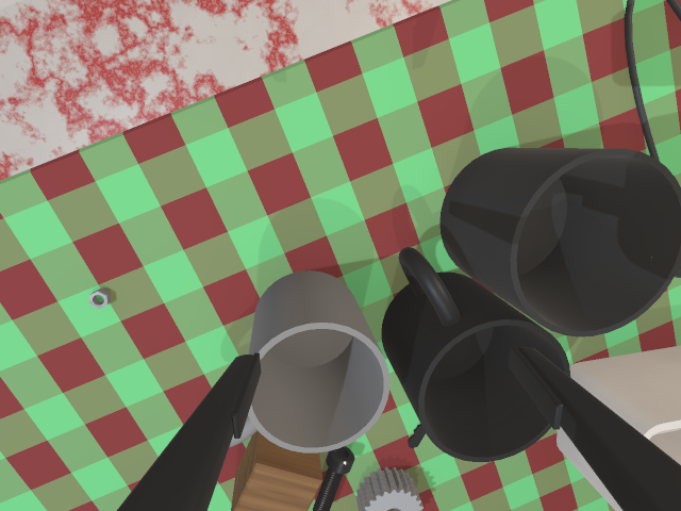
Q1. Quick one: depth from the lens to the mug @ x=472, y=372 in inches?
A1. 11.2

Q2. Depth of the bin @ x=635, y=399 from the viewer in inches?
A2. 10.2

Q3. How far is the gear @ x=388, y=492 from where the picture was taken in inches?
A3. 11.3

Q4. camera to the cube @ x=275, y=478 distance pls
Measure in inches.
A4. 9.6

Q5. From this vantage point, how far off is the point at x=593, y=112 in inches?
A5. 10.2

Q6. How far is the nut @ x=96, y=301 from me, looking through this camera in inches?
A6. 9.6

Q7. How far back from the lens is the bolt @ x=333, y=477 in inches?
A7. 11.2

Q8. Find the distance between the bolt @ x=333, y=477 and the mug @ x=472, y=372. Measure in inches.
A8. 4.7

